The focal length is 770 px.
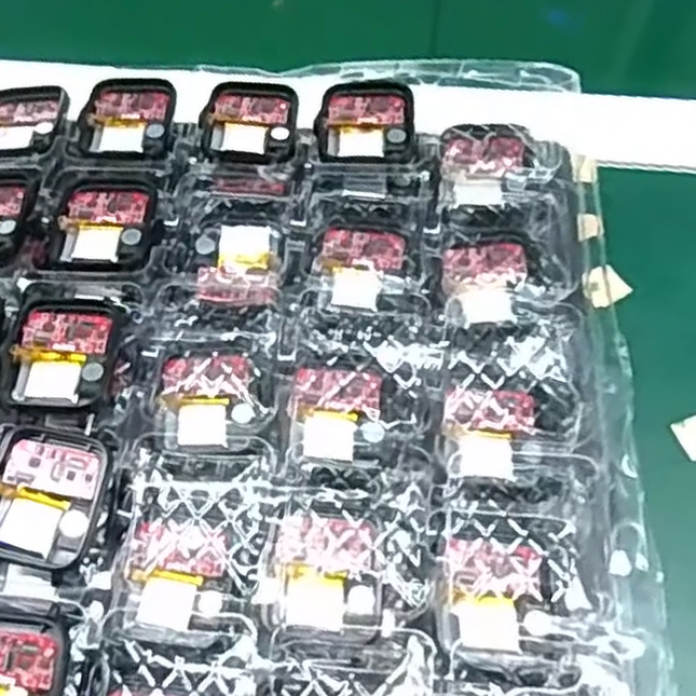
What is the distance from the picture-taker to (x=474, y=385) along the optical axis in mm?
264

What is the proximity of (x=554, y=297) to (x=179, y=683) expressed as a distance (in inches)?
7.00

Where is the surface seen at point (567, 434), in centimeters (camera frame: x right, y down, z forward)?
(6.8, 2.8, 25.7)

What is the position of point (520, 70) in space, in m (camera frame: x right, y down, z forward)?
(0.068, -0.113, 0.330)

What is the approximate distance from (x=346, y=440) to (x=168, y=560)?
0.070 m

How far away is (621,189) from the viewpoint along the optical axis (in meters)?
0.359

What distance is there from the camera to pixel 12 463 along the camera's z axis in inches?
9.20

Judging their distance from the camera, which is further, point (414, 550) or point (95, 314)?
point (95, 314)

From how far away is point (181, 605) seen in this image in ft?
0.763

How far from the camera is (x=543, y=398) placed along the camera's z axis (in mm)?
263

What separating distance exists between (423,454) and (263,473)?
5.2 cm

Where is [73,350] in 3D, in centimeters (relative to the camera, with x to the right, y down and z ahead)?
(-9.5, 0.1, 25.5)

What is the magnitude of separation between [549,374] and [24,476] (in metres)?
0.175

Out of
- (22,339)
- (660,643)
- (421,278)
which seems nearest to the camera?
(660,643)

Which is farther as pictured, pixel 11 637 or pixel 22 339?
pixel 22 339

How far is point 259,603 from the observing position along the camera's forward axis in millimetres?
231

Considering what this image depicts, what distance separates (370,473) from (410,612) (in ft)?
0.146

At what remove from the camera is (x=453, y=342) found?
271mm

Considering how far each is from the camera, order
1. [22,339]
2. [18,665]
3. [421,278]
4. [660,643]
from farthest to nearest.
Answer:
1. [421,278]
2. [22,339]
3. [660,643]
4. [18,665]

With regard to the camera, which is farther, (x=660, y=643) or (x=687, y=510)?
(x=687, y=510)

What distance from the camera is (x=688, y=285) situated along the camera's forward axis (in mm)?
339

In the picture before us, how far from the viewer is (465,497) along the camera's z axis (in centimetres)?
24.5

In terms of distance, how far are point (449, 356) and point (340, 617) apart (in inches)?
3.71
